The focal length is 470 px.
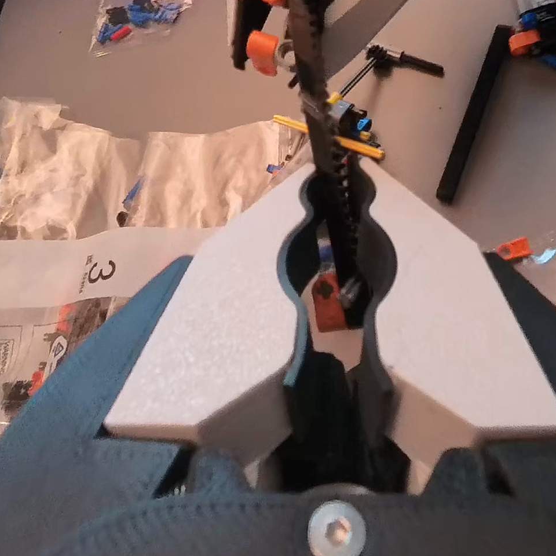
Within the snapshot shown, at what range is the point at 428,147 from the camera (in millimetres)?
231

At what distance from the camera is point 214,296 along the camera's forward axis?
88mm

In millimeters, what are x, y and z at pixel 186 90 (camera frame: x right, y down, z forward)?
(-60, -128, 309)

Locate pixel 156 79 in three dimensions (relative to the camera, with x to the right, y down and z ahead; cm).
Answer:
(-8.3, -14.1, 32.2)

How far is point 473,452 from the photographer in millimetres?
61

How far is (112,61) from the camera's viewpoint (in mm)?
344

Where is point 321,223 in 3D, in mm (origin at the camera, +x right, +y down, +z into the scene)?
(13, -17, 134)

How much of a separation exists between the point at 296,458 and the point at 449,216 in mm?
131

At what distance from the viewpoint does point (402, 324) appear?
0.257 feet

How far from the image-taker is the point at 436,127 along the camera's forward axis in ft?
0.757

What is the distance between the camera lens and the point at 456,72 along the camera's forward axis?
0.758 ft

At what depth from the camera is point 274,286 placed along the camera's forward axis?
0.088 metres

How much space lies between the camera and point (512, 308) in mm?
78
